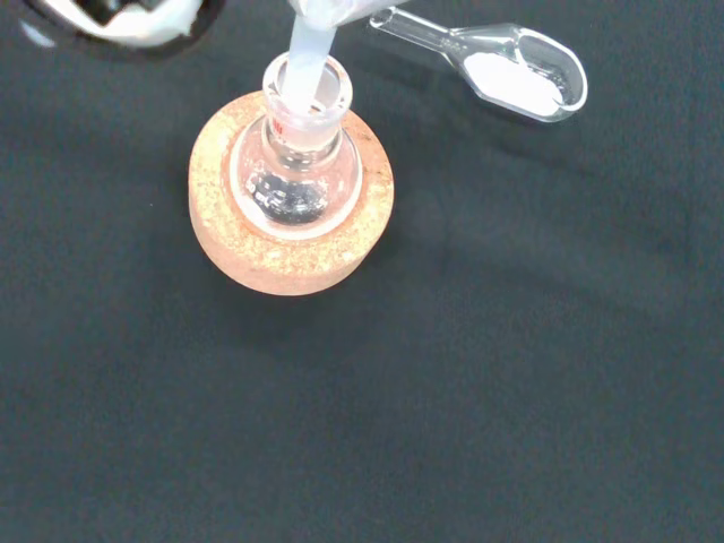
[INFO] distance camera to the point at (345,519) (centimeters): 26.1
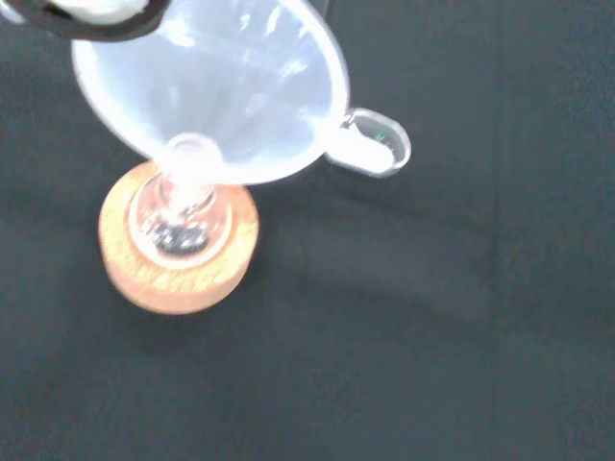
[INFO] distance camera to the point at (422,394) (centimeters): 32.4
